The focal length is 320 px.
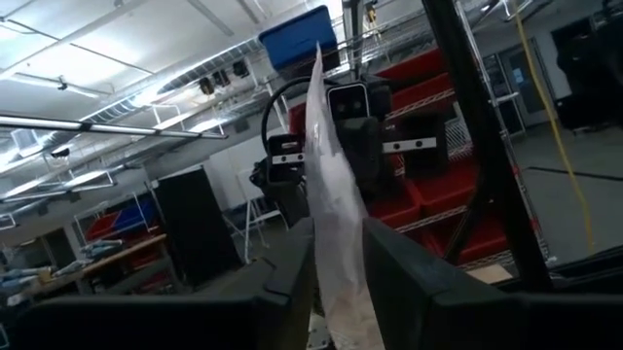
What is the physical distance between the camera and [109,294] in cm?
310.3

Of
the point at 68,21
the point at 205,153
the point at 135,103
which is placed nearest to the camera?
the point at 68,21

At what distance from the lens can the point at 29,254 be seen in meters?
4.389

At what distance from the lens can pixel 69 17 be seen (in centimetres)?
263.7

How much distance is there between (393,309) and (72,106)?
4838 millimetres

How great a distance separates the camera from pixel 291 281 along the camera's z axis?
62mm

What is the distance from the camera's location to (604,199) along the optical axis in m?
2.661

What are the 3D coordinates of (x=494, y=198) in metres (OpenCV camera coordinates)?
(0.311, 0.036, 0.537)

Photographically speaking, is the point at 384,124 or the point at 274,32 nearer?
the point at 384,124

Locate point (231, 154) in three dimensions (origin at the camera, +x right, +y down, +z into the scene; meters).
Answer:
(-1.298, -0.376, 4.970)

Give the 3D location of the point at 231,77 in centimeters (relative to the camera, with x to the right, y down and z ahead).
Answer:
(-120.4, -147.2, 459.7)

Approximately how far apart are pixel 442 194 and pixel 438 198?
0.040 metres

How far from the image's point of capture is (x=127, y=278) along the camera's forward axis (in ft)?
10.860

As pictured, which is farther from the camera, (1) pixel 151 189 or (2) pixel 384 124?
(1) pixel 151 189

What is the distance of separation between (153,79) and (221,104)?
1110mm

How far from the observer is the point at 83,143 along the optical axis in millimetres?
4634

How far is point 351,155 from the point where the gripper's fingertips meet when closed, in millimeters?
172

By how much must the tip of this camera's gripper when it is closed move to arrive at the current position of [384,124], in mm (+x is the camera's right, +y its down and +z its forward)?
(58, -70, 196)

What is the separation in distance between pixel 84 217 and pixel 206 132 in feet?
7.268

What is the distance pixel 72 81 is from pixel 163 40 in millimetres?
1121

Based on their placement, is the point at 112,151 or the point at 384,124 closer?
the point at 384,124

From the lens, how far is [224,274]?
4.517 meters

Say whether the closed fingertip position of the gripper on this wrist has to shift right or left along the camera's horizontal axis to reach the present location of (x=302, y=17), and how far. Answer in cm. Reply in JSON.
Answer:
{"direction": "left", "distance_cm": 7.4}

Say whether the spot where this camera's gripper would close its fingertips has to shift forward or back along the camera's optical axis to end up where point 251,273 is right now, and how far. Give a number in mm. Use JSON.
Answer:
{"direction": "back", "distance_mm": 44}

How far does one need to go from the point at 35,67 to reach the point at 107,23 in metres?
0.942

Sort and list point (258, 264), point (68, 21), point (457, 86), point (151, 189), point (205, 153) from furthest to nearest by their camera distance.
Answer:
point (205, 153)
point (151, 189)
point (68, 21)
point (457, 86)
point (258, 264)

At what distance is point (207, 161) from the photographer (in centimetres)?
499.6
